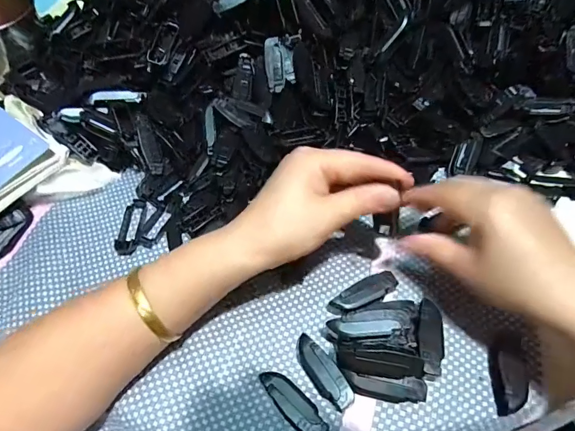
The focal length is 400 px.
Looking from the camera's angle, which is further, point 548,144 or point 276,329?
point 548,144

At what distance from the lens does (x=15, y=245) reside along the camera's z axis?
359 mm

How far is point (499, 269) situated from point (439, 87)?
0.203m

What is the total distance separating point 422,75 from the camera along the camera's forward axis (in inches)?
14.76

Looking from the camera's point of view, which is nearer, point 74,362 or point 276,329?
point 74,362

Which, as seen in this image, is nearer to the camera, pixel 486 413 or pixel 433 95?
pixel 486 413

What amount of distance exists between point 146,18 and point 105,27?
44mm

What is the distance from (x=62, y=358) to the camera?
9.43 inches

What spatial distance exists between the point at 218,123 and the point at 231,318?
17.4 cm

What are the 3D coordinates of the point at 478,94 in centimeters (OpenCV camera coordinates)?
(17.4, -11.0, 36.7)

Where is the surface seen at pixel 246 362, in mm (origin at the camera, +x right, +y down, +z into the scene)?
(-30, 107, 292)

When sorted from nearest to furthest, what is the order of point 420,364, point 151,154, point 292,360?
point 420,364 < point 292,360 < point 151,154

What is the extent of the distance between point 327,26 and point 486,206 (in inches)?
8.76

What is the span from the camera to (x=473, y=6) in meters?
0.382

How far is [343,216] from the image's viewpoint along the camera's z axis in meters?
0.254

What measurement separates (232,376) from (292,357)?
45 mm

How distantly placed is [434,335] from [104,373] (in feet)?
0.735

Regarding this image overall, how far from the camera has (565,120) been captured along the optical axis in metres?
0.366

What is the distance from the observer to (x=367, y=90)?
37.1cm

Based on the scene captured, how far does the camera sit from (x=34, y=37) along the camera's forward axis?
44.6 centimetres

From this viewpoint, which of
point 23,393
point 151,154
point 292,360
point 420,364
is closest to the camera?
point 23,393

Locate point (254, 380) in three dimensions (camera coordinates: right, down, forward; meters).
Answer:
(-0.024, 0.118, 0.284)

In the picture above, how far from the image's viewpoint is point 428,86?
375 millimetres
